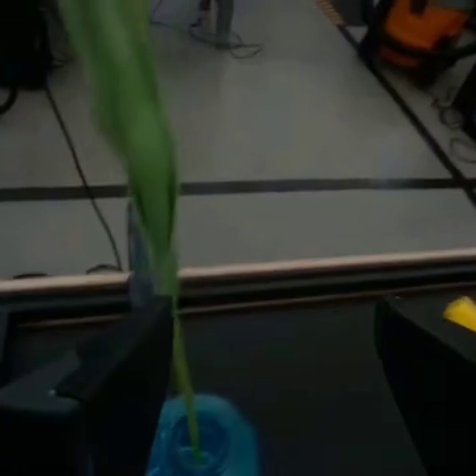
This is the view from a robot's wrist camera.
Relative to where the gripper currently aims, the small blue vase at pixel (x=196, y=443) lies 2.9 cm to the left and 9.6 cm down.
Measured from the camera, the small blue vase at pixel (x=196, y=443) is 19.3 cm away.
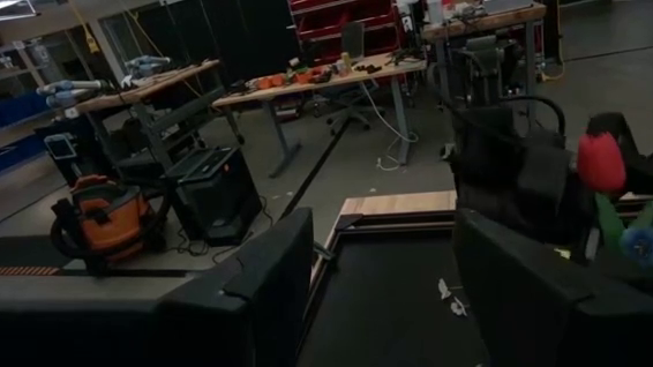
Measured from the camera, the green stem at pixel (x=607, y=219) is 32.7 cm away.
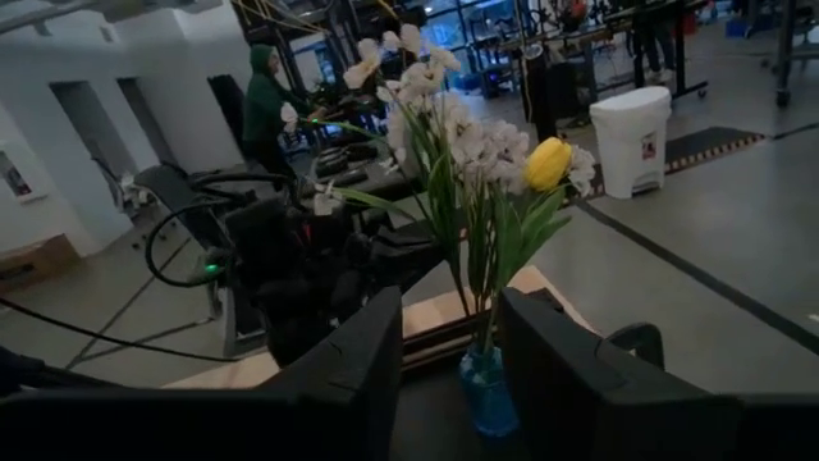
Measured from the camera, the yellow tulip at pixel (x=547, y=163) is 36.8 cm away.
